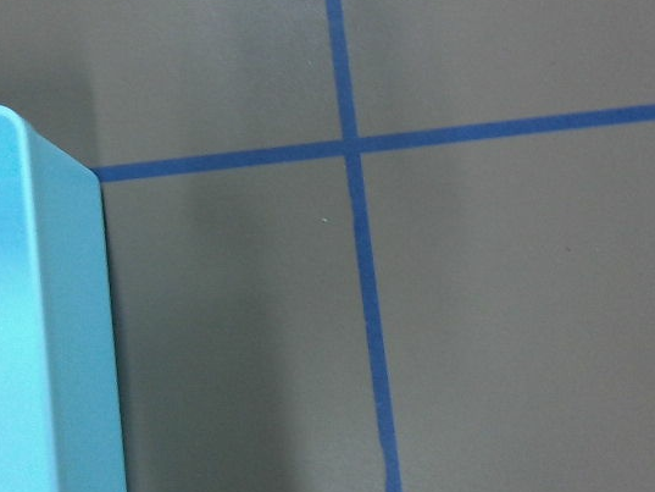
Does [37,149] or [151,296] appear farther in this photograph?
[151,296]

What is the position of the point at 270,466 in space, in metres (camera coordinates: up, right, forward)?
(-0.137, -0.035, 0.351)

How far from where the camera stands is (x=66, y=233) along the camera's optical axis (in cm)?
29.2

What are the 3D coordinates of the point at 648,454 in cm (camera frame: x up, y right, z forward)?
(-12.8, 19.7, 34.8)

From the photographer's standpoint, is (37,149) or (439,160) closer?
(37,149)

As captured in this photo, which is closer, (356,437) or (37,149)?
(37,149)

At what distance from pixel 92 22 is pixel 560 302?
1.144 feet

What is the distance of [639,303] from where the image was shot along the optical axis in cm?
35.1

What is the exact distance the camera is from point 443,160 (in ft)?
1.167

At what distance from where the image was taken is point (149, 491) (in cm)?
35.2

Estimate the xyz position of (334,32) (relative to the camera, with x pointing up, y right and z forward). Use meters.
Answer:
(0.137, 0.005, 0.359)

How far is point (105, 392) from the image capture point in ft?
1.079

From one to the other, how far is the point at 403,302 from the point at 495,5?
0.199 m

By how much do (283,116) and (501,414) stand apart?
9.09 inches

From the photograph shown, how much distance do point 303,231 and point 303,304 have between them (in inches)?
1.81

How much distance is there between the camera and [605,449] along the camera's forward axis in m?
0.349

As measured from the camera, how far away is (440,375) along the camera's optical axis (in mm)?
352

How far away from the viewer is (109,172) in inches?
14.09

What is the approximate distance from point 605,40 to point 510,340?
20.0 centimetres

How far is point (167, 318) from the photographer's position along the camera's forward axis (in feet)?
1.164

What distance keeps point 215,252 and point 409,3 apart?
20.2cm
